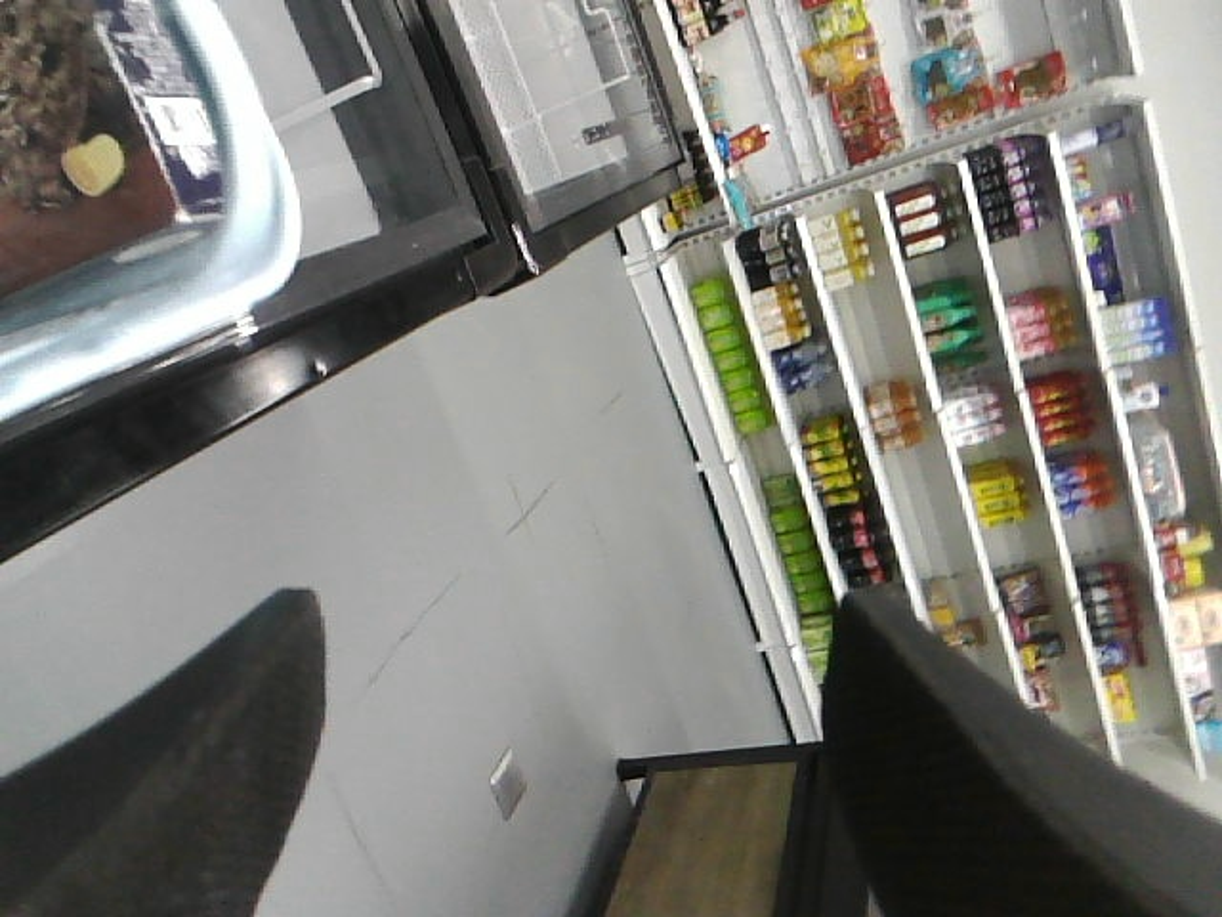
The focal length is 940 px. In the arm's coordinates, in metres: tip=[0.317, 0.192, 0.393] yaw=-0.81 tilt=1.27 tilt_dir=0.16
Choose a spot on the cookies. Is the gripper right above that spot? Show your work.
Cookies: at (92, 165)
Where the gripper would land: left of the image
Gap right in the image ~ 0.019 m
Gap up in the image ~ 0.193 m
Image right, in the arm's axes = (cos(yaw), sin(yaw)) = (cos(-0.81), sin(-0.81)) = (0.689, -0.724)
Image up, in the arm's axes = (-sin(yaw), cos(yaw)) = (0.724, 0.689)
Move = gap right * image right + gap up * image up = 0.019 * (0.689, -0.724) + 0.193 * (0.724, 0.689) = (0.153, 0.119) m
New position = tip + move = (0.317, 0.192) + (0.153, 0.119) = (0.470, 0.311) m
Length of the move = sqrt(0.153**2 + 0.119**2) = 0.194 m
Lined up (within 0.02 m)? 0.194 >= 0.02, so no
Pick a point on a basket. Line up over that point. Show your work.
Basket: at (258, 211)
Where the gripper would land: left of the image
Gap right in the image ~ 0.066 m
Gap up in the image ~ 0.201 m
Image right, in the arm's axes = (cos(yaw), sin(yaw)) = (cos(-0.81), sin(-0.81)) = (0.689, -0.724)
Image up, in the arm's axes = (-sin(yaw), cos(yaw)) = (0.724, 0.689)
Move = gap right * image right + gap up * image up = 0.066 * (0.689, -0.724) + 0.201 * (0.724, 0.689) = (0.191, 0.091) m
New position = tip + move = (0.317, 0.192) + (0.191, 0.091) = (0.508, 0.283) m
Length of the move = sqrt(0.191**2 + 0.091**2) = 0.212 m
Lined up before the move (within 0.02 m)? 0.212 >= 0.02, so no
